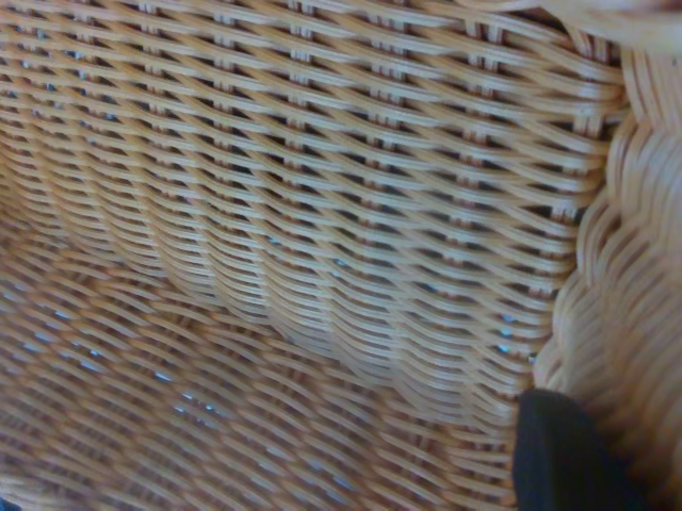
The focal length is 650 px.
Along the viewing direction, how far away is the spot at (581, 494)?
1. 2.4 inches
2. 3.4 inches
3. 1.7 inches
2.

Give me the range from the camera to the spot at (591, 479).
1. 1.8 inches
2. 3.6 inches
2.

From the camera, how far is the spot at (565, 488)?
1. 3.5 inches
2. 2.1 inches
1.

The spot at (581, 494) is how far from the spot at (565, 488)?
0.1 inches

